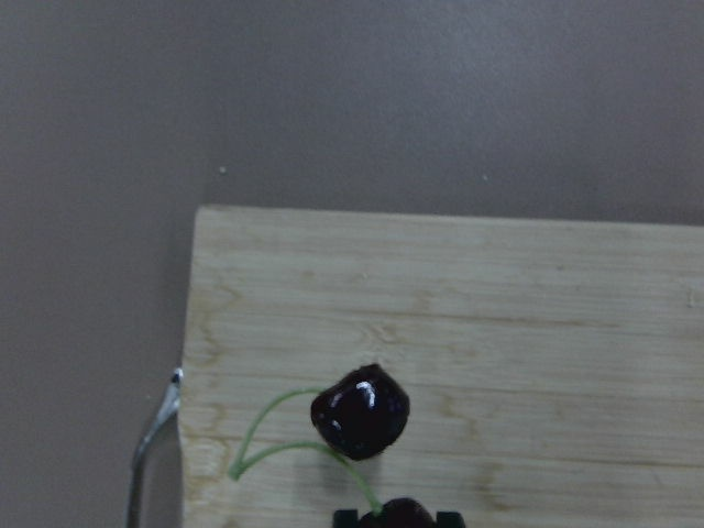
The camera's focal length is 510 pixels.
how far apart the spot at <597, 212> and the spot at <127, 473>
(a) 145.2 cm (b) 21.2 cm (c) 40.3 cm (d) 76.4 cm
(b) 21.2 cm
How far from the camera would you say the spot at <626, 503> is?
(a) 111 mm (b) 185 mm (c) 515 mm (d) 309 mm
(b) 185 mm
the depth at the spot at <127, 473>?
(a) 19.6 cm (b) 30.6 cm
(a) 19.6 cm
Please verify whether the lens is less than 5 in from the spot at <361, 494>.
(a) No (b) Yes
(a) No
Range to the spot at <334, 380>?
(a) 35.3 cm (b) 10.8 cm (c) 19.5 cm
(c) 19.5 cm
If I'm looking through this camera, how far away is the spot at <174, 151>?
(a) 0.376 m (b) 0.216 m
(b) 0.216 m
